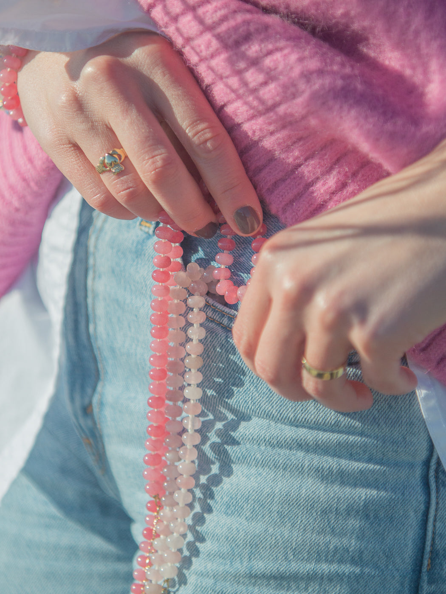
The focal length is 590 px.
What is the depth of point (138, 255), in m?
0.36
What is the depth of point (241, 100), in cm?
29.5
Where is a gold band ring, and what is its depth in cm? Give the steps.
Location: (323, 374)
Endpoints: (303, 368), (343, 374)
Apparent span = √((343 − 303)² + (374 − 368)²) = 40 px
Real span ≈ 1.8 cm
Distance = focal length × real span ÷ apparent span = 590 × 1.8 ÷ 40 = 26.6 cm
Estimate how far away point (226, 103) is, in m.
0.30
